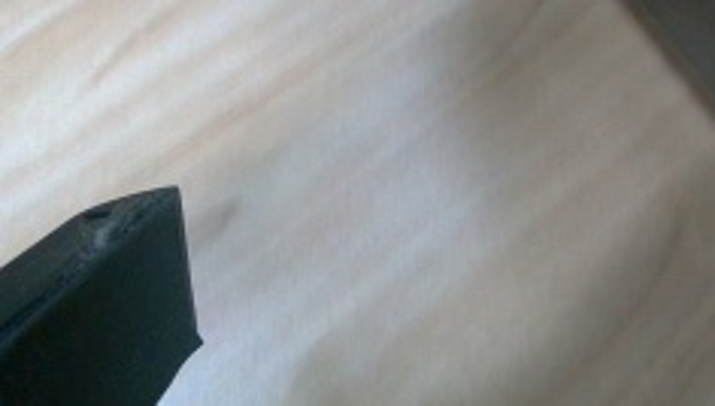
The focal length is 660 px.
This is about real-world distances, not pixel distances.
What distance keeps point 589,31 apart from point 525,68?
1.9 centimetres

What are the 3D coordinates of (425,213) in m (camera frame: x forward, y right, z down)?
(0.140, 0.015, 0.002)

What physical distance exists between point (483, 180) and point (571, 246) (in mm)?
24

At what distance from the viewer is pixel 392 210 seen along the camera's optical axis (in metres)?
0.141

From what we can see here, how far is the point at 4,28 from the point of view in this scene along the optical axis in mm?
169

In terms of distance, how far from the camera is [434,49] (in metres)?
0.155

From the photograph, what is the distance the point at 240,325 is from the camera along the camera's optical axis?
0.135 m

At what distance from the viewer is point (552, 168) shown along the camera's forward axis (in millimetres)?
141

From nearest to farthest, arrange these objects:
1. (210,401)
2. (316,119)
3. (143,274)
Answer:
(143,274) → (210,401) → (316,119)

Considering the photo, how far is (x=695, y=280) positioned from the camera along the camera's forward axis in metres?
0.128

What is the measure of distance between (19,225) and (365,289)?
0.074m

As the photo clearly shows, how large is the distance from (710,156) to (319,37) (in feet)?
0.311

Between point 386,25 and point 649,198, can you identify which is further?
point 386,25

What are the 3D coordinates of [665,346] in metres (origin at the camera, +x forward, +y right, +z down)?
(0.124, 0.061, 0.029)

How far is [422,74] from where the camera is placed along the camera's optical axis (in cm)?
15.3

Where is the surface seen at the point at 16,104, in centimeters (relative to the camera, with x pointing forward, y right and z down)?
(16.1, -7.6, -2.2)

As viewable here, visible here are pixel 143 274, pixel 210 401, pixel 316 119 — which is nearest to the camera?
pixel 143 274

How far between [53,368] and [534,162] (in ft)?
0.339

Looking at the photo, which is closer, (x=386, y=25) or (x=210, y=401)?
(x=210, y=401)

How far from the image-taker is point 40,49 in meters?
0.166

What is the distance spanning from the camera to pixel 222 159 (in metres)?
0.150

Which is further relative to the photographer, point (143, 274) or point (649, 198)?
point (649, 198)
